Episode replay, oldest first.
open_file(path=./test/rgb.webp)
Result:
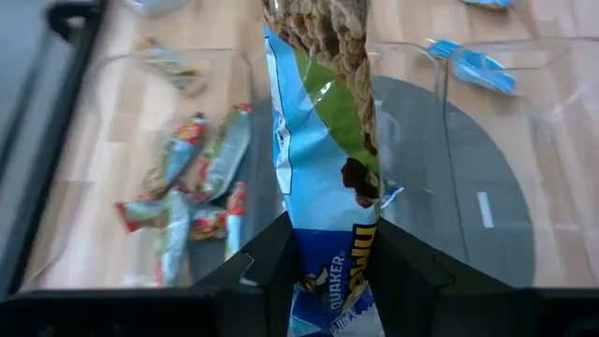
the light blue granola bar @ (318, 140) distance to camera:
81 mm
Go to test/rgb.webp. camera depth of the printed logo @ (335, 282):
89 mm
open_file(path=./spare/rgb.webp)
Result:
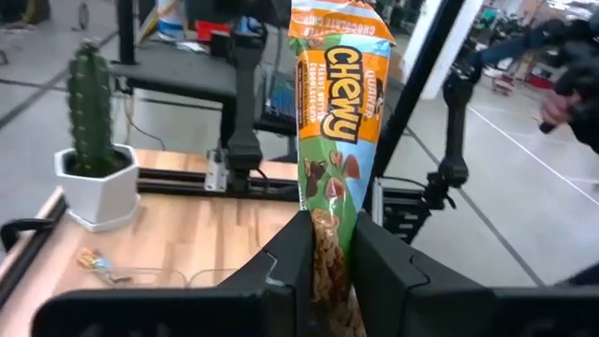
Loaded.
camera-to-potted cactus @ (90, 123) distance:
549 mm
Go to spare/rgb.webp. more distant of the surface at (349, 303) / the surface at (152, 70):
The surface at (152, 70)
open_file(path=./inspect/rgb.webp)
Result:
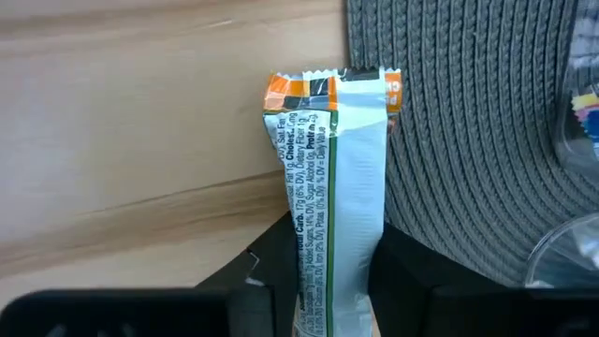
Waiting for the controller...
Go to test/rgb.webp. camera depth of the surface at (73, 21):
489 mm
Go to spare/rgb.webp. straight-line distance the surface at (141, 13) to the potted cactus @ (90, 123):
778 mm
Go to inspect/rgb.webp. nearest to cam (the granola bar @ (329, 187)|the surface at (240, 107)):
The granola bar @ (329, 187)
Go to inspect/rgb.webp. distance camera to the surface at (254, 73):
101 mm
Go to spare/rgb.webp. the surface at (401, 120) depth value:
703 mm
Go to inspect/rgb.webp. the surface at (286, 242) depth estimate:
79 mm
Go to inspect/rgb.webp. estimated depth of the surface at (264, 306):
51 mm
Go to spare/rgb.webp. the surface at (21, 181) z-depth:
1934 mm
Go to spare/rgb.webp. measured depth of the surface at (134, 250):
659 mm
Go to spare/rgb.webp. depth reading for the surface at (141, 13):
1111 mm
